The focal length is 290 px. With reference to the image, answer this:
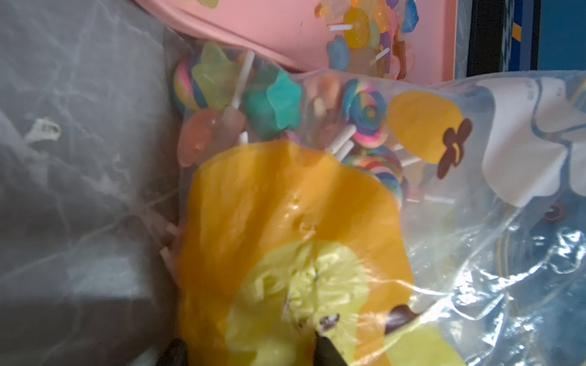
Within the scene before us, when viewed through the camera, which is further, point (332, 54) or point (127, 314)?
point (332, 54)

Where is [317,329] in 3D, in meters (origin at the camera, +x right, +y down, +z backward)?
(0.007, 0.041, -0.089)

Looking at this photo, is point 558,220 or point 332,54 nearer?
point 558,220

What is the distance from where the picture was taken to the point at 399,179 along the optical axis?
105 millimetres

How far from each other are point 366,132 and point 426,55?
26.1cm

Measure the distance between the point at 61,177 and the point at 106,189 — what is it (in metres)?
0.01

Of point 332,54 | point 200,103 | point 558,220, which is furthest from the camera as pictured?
point 332,54

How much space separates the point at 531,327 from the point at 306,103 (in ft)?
0.40

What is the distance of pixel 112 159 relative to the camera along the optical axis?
0.08 meters

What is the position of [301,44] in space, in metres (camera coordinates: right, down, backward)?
(0.003, -0.065, -0.152)

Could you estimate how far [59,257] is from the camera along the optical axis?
73 millimetres

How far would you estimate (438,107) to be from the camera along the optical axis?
11.3 centimetres

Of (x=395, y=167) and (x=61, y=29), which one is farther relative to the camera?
(x=395, y=167)

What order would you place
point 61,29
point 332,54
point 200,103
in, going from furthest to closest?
point 332,54, point 200,103, point 61,29

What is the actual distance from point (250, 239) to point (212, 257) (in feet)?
0.04

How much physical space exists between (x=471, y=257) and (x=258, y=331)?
81 millimetres

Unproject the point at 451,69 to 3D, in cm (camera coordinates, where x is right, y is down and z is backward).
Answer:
(17.3, -11.9, -35.9)

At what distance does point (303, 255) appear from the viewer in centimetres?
8.6

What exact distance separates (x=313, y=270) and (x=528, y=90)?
108mm

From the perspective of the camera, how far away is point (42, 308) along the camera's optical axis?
0.07 m

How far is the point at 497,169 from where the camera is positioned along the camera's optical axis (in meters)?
0.12

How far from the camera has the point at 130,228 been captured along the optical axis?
0.291ft

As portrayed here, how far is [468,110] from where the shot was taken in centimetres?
11.7
